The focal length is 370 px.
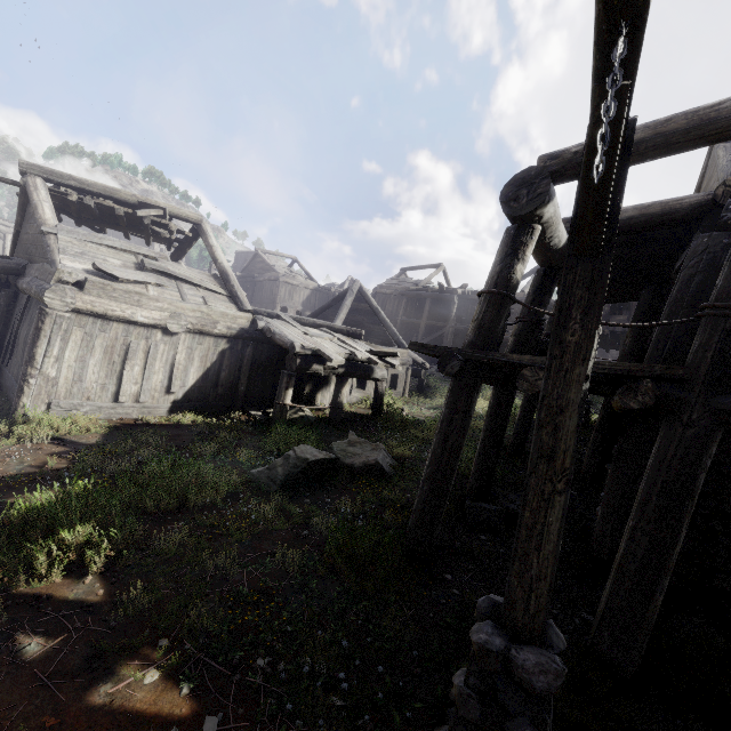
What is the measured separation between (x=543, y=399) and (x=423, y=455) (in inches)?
321

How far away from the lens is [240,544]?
16.8ft

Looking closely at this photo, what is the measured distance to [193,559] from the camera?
4.60m

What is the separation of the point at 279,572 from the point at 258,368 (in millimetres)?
8373

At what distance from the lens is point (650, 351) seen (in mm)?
5523

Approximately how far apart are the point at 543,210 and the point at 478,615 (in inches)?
172

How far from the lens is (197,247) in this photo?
56.5m

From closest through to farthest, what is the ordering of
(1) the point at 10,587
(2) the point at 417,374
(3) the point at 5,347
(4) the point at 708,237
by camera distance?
(1) the point at 10,587 → (4) the point at 708,237 → (3) the point at 5,347 → (2) the point at 417,374

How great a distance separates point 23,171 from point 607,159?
14591 millimetres

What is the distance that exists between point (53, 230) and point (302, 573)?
10.3m

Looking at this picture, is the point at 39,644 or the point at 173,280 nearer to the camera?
the point at 39,644

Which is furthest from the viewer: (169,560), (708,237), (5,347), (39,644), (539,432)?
(5,347)

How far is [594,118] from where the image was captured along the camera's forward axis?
1945 mm

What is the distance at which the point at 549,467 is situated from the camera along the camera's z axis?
8.21ft

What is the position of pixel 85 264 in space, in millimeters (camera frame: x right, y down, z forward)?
(-6845, -2467, 8922)

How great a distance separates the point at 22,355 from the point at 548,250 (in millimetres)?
11302

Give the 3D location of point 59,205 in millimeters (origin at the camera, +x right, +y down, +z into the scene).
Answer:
(-10142, -5327, 12133)

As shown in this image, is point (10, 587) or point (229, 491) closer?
point (10, 587)

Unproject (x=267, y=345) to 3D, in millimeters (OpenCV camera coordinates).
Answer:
(-3294, -674, 12328)

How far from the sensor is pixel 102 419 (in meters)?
9.04

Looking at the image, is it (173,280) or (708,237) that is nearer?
(708,237)

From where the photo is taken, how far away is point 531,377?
161 inches

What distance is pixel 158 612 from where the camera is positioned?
3.77 meters
